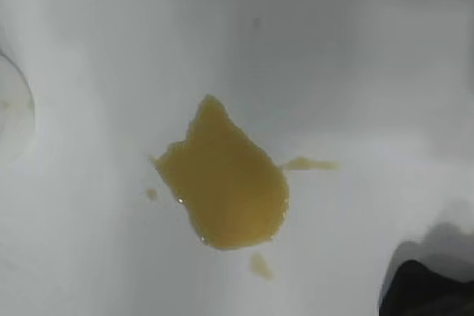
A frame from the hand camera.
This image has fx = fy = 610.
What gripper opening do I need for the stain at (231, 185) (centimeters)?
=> 5.2
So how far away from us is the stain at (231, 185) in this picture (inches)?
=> 9.4
